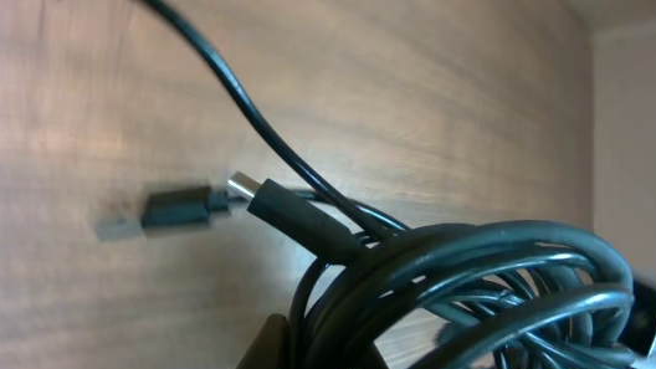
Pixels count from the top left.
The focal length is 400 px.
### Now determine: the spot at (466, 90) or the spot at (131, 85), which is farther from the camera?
The spot at (466, 90).

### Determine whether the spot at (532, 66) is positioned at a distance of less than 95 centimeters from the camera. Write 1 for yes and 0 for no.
1

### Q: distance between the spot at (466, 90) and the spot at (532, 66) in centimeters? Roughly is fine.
21 centimeters.

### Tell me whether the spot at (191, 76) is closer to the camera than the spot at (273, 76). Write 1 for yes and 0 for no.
1

